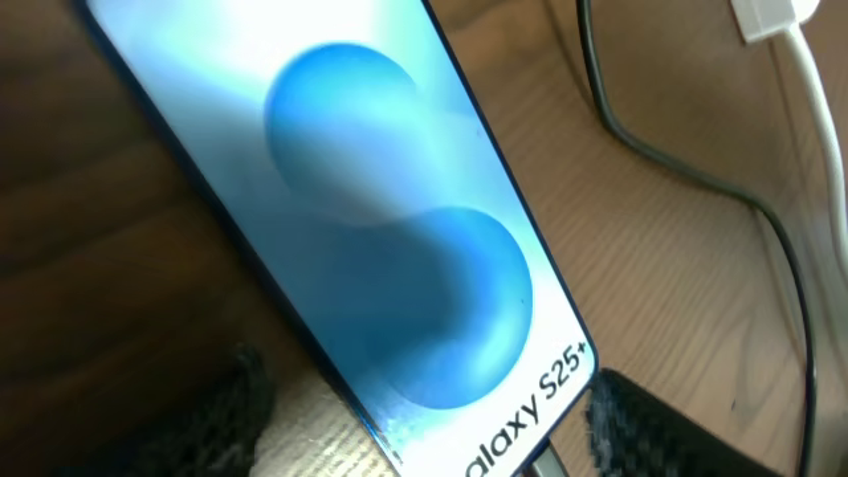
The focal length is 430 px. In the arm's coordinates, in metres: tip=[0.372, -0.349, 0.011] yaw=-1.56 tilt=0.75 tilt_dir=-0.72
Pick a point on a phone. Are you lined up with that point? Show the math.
Phone: at (305, 93)
Spot straight below the gripper: (392, 377)
Gap right in the picture ~ -0.024 m
Gap up in the picture ~ 0.067 m
Picture right, in the arm's axes = (cos(yaw), sin(yaw)) = (cos(-1.56), sin(-1.56)) = (0.011, -1.000)
Picture up, in the arm's axes = (-sin(yaw), cos(yaw)) = (1.000, 0.011)
Move = gap right * picture right + gap up * picture up = -0.024 * (0.011, -1.000) + 0.067 * (1.000, 0.011) = (0.067, 0.025) m
Target = tip + move = (0.372, -0.349) + (0.067, 0.025) = (0.439, -0.324) m
Length of the move = sqrt(0.067**2 + 0.025**2) = 0.072 m
Lined up (within 0.02 m)? 0.072 >= 0.02, so no
